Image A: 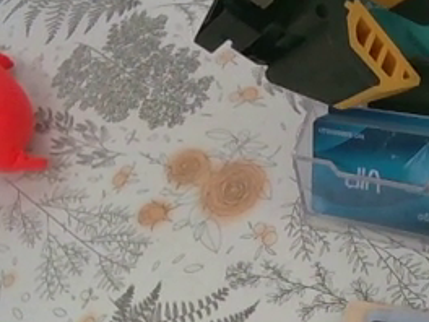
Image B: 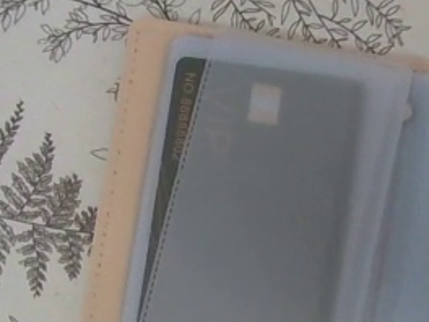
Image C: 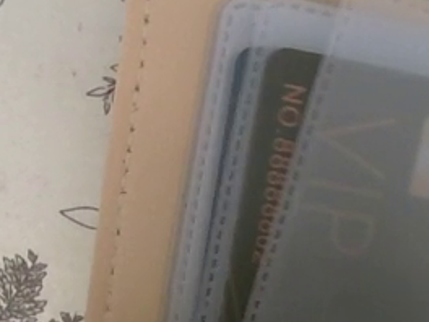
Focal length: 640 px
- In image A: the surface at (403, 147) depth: 32.2 centimeters.
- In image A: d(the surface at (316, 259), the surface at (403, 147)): 8.4 centimeters.
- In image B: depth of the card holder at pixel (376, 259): 17.3 centimeters.
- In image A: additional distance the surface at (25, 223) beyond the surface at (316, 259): 11.7 centimeters.
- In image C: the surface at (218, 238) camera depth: 9.3 centimeters.
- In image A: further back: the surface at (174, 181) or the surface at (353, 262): The surface at (174, 181).
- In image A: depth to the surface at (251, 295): 36.4 centimeters.
